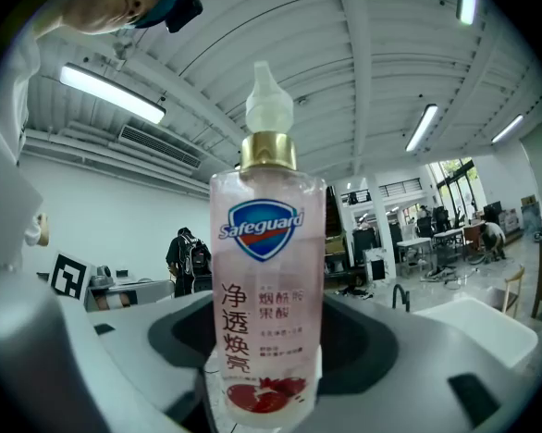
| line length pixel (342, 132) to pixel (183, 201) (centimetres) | 316 |
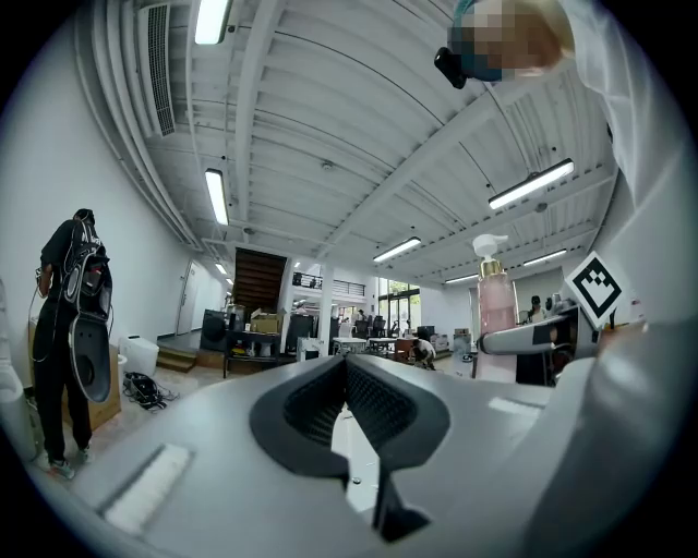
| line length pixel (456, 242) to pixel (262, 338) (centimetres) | 413 |
